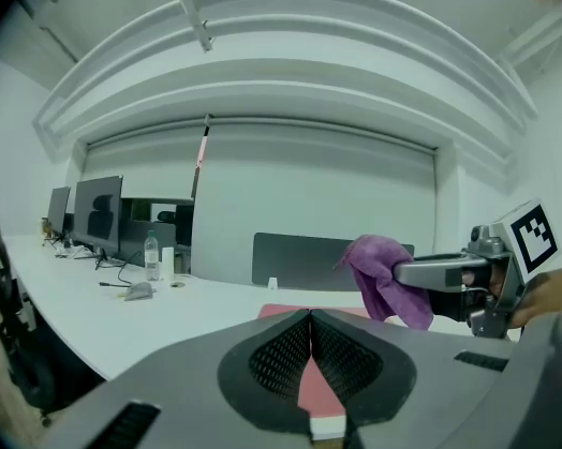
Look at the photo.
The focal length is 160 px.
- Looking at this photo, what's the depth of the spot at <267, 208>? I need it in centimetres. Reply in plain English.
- 98.7 centimeters.
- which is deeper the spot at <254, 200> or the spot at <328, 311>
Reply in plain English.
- The spot at <254, 200> is deeper.
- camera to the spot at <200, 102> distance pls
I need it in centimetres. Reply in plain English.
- Maybe 88.0 centimeters.
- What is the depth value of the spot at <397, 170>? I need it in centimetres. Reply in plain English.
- Estimated at 93.2 centimeters.
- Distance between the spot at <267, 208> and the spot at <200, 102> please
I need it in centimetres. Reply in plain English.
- I'd say 83.5 centimeters.
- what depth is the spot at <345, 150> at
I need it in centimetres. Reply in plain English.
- The spot at <345, 150> sits about 96.7 centimeters away.
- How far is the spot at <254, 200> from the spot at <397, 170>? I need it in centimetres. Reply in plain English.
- They're about 99.8 centimeters apart.
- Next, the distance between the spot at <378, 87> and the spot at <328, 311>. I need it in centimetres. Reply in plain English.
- They're about 126.5 centimeters apart.
